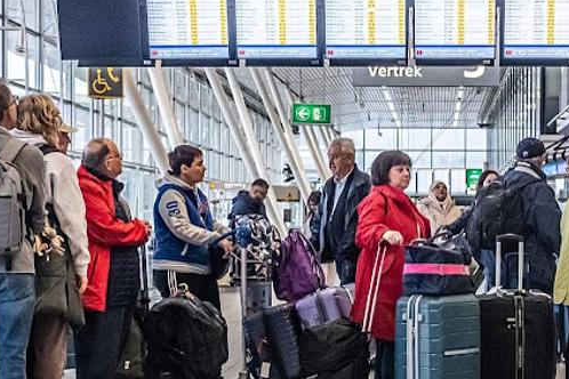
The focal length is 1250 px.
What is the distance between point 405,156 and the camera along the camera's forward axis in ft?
24.5

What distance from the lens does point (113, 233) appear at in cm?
731

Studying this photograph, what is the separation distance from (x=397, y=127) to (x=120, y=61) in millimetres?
56580

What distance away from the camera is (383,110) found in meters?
58.6

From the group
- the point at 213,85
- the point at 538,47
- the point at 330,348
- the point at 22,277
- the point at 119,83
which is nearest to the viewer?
the point at 22,277

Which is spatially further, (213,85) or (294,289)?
(213,85)

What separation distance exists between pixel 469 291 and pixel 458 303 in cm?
17

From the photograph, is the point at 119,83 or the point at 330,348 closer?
the point at 330,348

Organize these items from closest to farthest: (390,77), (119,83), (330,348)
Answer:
(330,348), (390,77), (119,83)

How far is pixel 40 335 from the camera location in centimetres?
669

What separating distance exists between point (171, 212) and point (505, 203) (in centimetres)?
235

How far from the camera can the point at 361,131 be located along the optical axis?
6531 centimetres

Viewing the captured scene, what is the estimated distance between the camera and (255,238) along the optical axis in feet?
26.2

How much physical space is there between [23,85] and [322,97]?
1190 inches

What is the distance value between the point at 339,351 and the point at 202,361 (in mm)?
875

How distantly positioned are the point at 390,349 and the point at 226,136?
37975mm

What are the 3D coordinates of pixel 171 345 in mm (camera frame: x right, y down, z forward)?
(-671, 932, 7521)

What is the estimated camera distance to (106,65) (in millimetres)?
9216

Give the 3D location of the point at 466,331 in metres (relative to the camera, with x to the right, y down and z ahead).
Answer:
(1.02, 0.80, 6.97)

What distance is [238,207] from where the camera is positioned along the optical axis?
13.1 meters

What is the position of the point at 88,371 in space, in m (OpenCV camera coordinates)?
(-1.15, 1.07, 7.44)

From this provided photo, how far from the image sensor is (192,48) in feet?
30.1

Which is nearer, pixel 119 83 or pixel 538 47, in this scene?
pixel 538 47
